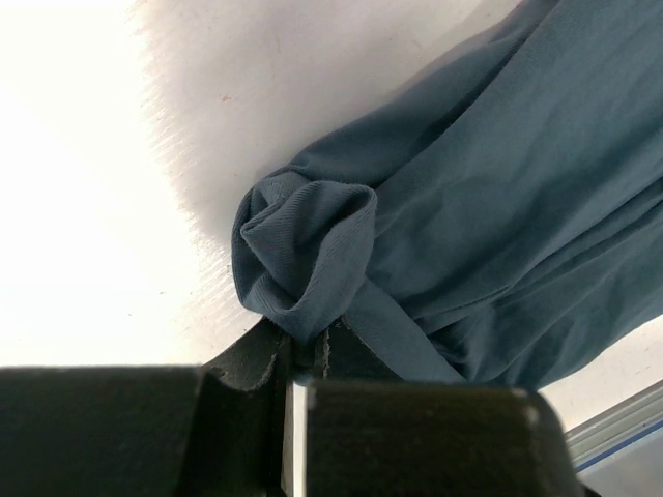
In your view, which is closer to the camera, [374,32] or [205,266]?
[374,32]

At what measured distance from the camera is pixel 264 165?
0.447ft

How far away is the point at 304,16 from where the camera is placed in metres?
0.113

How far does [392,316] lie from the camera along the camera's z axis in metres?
0.170

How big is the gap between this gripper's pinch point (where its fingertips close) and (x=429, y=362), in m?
0.070

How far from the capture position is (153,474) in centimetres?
2.9

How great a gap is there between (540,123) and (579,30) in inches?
1.19

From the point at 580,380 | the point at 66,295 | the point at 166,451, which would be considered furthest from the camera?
the point at 580,380

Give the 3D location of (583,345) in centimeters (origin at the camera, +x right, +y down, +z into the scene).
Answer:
(13.5, 5.0, 21.3)

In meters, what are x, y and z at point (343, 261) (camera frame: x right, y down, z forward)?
(0.004, 0.003, 0.129)

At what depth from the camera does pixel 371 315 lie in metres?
0.165

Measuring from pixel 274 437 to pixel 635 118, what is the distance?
17.6 centimetres

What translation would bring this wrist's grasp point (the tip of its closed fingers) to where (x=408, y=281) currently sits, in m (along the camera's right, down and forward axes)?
(0.039, -0.005, 0.023)

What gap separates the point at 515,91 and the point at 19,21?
0.141 m

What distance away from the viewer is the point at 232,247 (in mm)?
143

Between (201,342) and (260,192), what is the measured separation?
7.8 centimetres

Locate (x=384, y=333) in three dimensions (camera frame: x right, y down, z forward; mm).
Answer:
(23, 34, 168)

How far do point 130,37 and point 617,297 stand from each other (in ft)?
0.775

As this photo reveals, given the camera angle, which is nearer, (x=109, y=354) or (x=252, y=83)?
(x=252, y=83)

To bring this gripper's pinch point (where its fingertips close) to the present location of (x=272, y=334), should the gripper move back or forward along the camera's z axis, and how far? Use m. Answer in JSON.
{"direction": "back", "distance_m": 0.051}

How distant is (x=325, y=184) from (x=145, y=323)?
9.5 cm

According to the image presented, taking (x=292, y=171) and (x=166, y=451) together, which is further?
(x=292, y=171)

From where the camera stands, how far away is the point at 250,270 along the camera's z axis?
14.4cm

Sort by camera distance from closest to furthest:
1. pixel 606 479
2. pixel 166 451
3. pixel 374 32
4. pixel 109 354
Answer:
pixel 166 451
pixel 374 32
pixel 109 354
pixel 606 479

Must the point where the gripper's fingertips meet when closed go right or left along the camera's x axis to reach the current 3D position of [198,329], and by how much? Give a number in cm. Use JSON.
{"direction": "left", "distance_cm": 5.0}

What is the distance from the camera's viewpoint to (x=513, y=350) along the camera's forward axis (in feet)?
0.655

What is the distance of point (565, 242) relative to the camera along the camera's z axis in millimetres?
173
